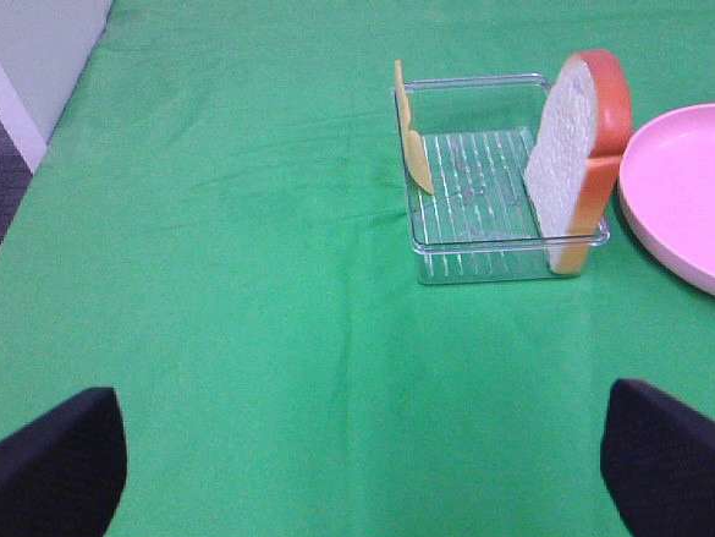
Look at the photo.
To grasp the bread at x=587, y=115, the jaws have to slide right.
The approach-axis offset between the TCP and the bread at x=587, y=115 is 27.0 cm.
